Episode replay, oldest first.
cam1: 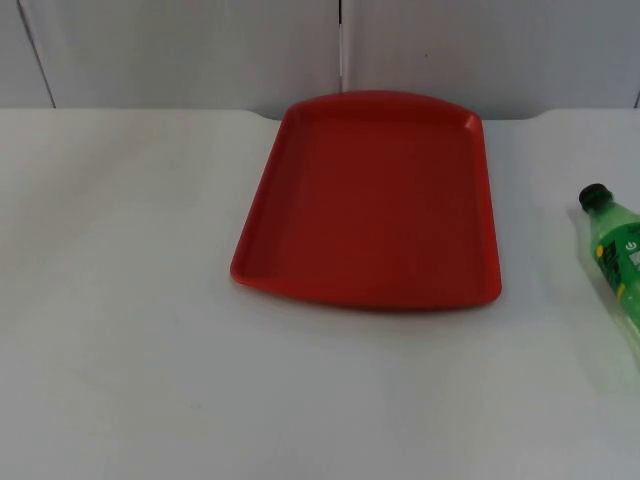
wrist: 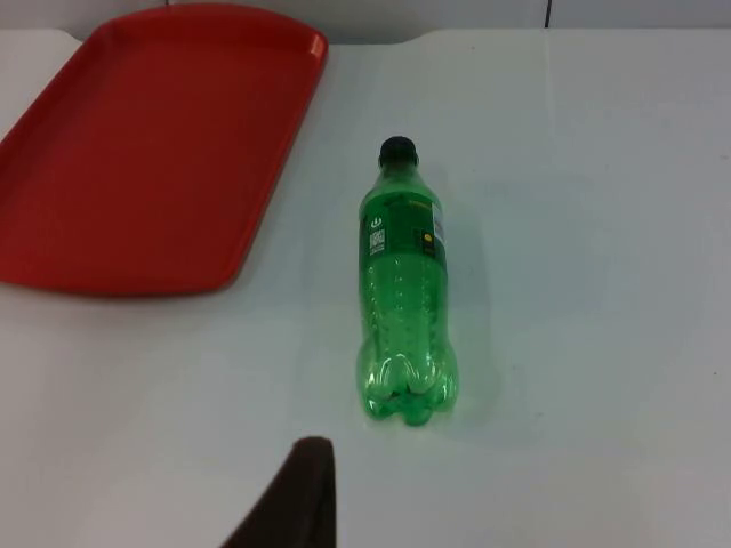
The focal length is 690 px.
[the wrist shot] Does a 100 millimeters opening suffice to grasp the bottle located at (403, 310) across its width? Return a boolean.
True
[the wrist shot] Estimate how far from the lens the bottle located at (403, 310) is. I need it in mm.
~429 millimeters.
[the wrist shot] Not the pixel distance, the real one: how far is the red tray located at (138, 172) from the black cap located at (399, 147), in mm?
~233 millimeters.
